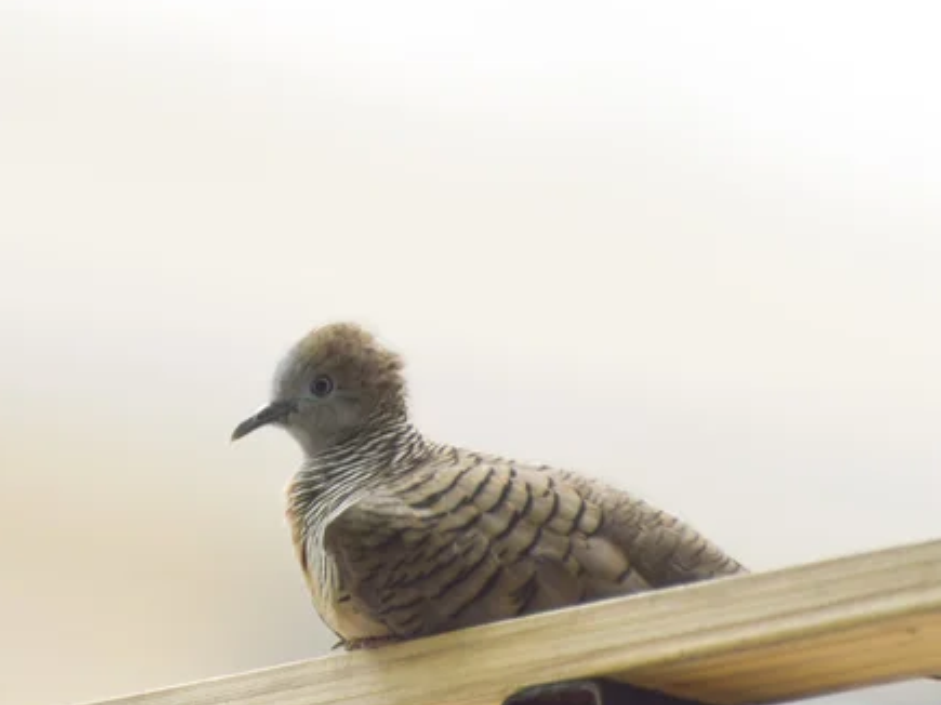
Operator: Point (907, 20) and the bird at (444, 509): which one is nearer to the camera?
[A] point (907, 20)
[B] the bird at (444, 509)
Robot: [B] the bird at (444, 509)
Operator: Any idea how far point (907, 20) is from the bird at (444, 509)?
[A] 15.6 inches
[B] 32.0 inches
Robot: [A] 15.6 inches
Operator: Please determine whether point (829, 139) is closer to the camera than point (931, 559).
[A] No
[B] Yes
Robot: [A] No
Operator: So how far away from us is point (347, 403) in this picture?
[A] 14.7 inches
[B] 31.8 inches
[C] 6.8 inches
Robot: [B] 31.8 inches
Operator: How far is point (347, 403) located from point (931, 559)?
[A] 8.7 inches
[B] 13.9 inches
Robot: [A] 8.7 inches
